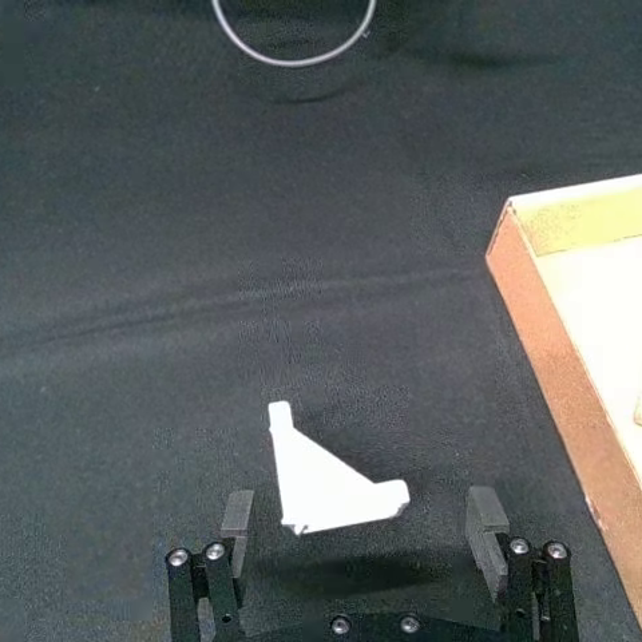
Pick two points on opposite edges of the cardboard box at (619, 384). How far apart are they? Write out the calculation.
True span ≈ 15.2 cm
Endpoints: (619, 179), (619, 570)
Span in the image = 570 - 179 = 391 px
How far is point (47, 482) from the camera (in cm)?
20.0
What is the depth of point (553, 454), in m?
0.203
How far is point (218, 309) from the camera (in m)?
0.235
